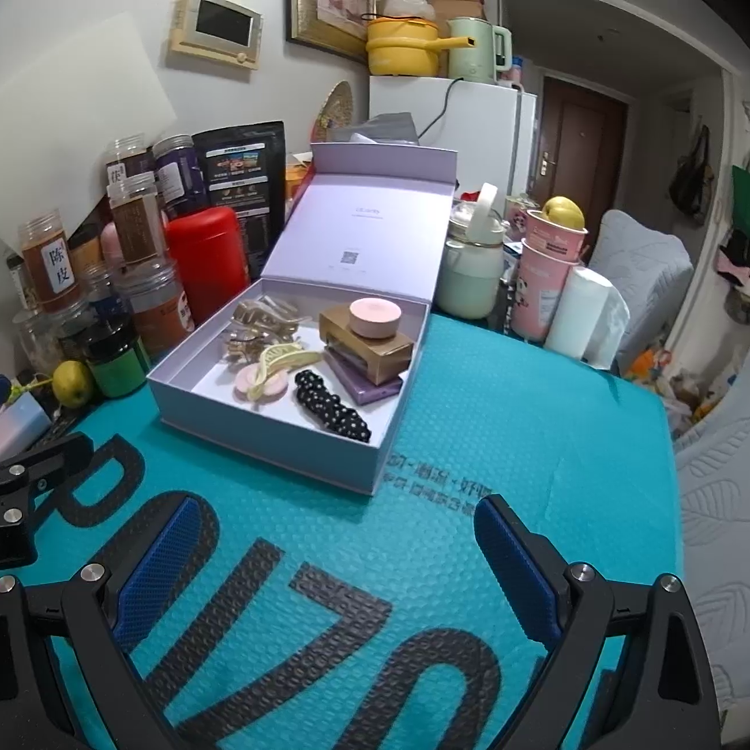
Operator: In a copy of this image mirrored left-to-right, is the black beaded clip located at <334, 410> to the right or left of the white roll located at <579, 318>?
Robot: Right
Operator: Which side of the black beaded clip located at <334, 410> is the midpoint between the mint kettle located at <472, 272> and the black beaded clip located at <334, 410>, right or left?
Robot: Right
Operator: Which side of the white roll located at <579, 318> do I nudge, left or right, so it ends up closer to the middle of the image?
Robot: Right
